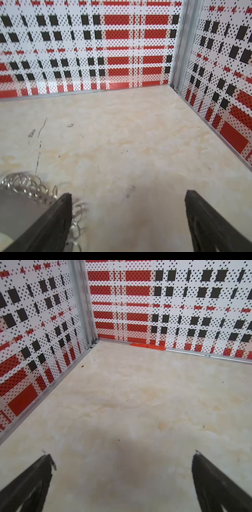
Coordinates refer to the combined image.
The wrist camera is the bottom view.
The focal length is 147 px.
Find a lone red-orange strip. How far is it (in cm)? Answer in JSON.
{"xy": [147, 346], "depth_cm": 47.7}
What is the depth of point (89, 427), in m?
0.26
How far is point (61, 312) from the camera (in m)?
0.41
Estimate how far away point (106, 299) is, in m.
0.46
